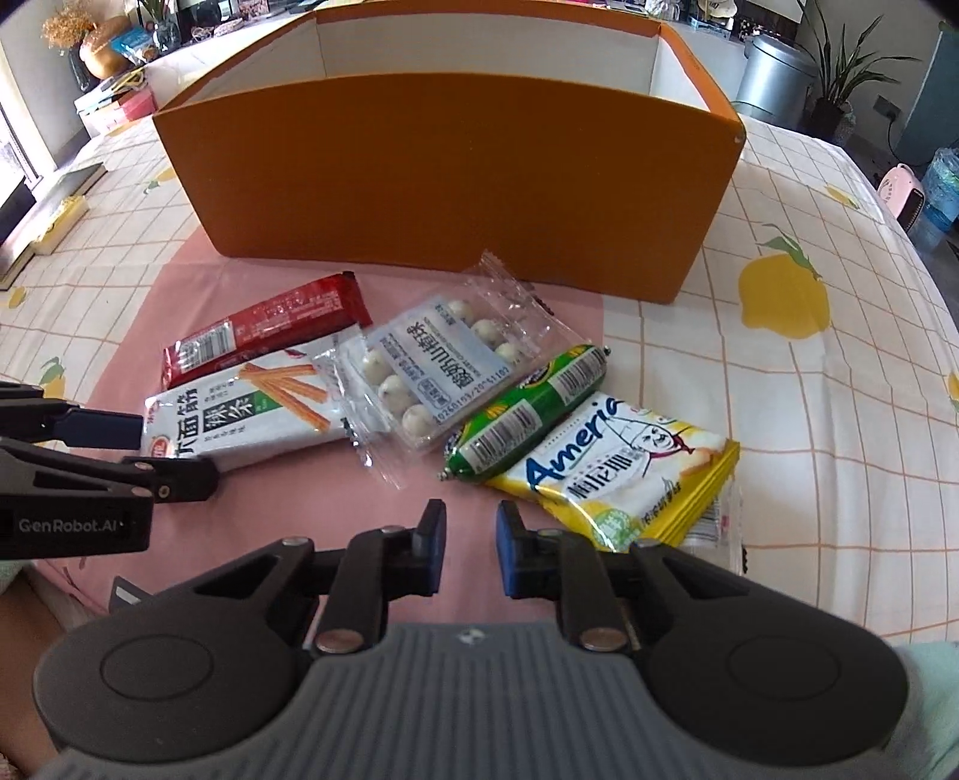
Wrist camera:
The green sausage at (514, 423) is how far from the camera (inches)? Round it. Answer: approximately 7 in
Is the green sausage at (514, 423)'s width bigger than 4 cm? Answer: nope
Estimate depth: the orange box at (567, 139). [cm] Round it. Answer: approximately 16 cm
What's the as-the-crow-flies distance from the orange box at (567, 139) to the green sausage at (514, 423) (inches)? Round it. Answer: approximately 5 in
